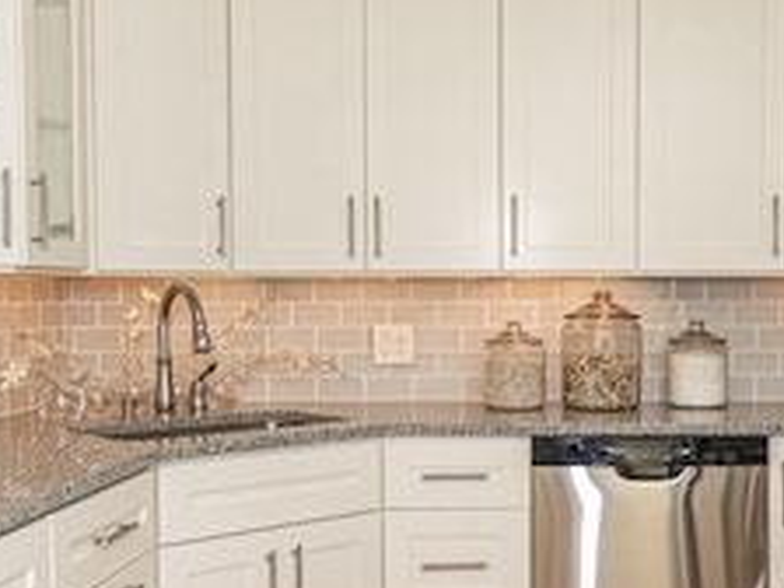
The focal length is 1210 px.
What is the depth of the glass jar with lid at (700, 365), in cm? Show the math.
Edges: (696, 320), (696, 410)
Physical span ≈ 26.0 cm
Span in the image = 410 - 320 = 90 px
Distance = focal length × physical span / span in the image = 1210 × 26.0 / 90 = 349.6 cm
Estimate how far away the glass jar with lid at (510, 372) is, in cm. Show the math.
Edges: (514, 321), (514, 412)
Physical span ≈ 26.6 cm
Span in the image = 412 - 321 = 91 px
Distance = focal length × physical span / span in the image = 1210 × 26.6 / 91 = 353.7 cm
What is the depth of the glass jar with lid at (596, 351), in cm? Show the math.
Edges: (601, 289), (601, 413)
Physical span ≈ 36.2 cm
Span in the image = 413 - 289 = 124 px
Distance = focal length × physical span / span in the image = 1210 × 36.2 / 124 = 353.2 cm
